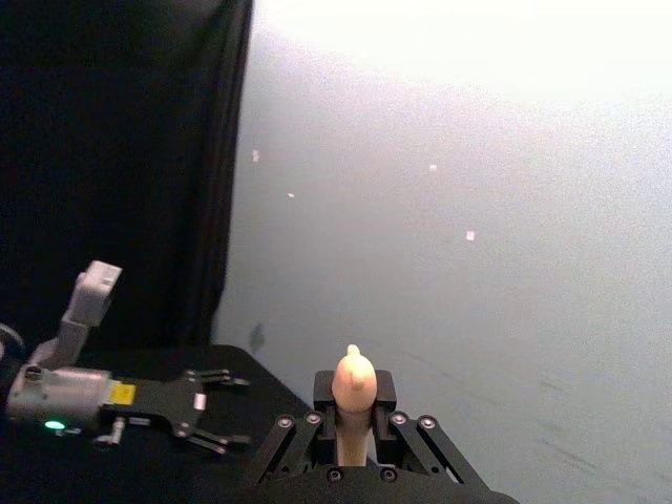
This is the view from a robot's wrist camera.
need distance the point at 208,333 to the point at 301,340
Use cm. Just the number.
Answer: 40.6
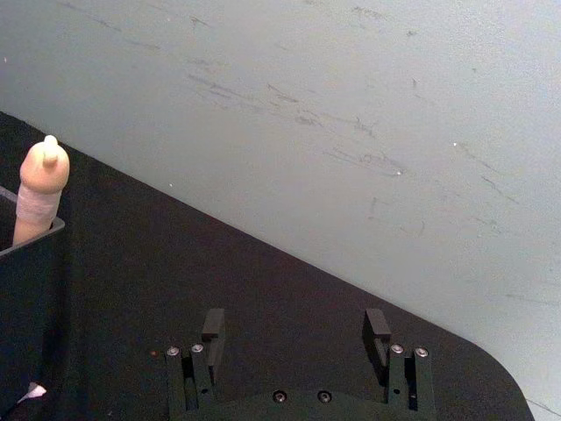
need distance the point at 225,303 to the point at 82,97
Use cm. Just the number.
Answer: 34.8
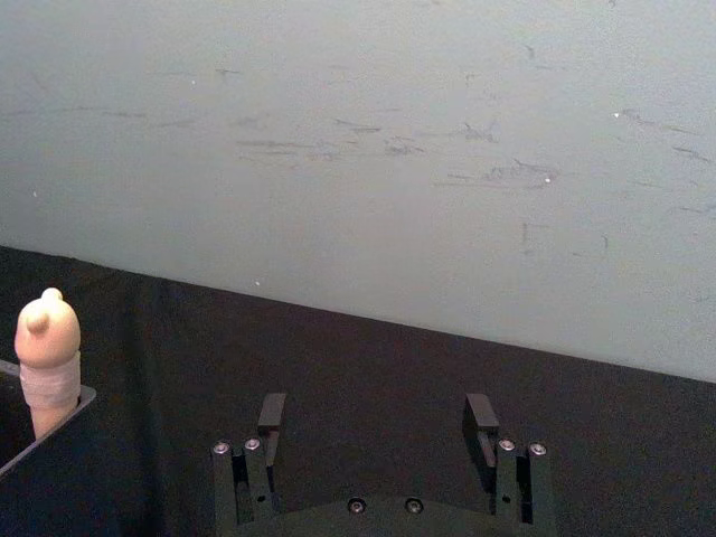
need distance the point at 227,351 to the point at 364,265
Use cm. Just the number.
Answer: 14.6
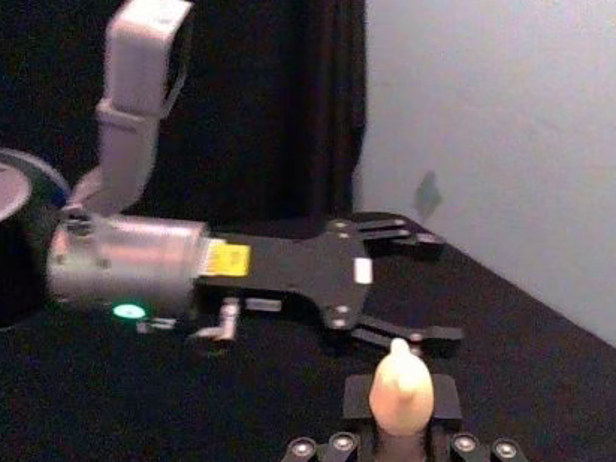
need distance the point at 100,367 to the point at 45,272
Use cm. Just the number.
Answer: 20.1
